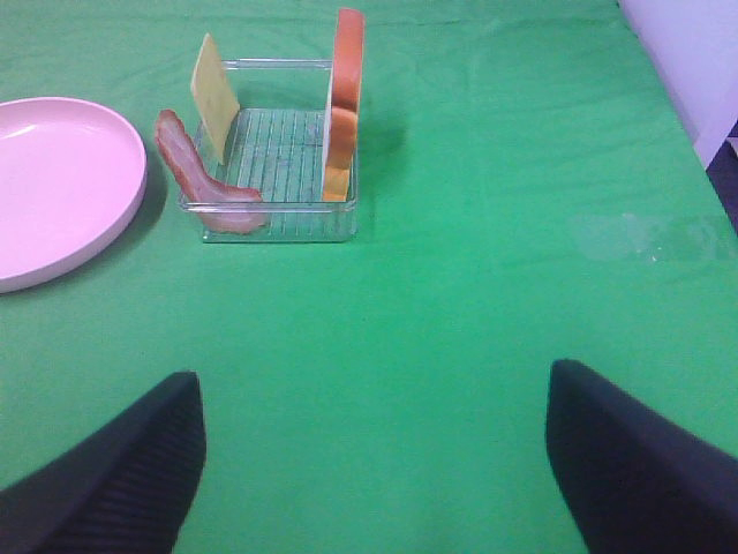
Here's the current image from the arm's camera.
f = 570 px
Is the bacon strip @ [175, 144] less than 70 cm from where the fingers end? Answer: Yep
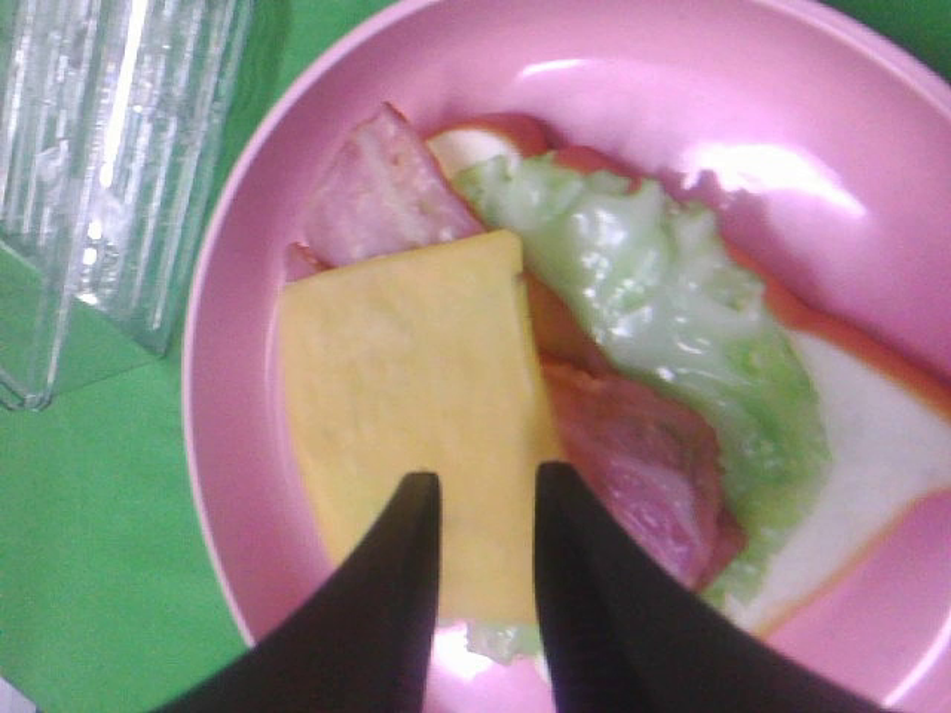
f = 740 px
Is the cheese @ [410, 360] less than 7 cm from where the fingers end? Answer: Yep
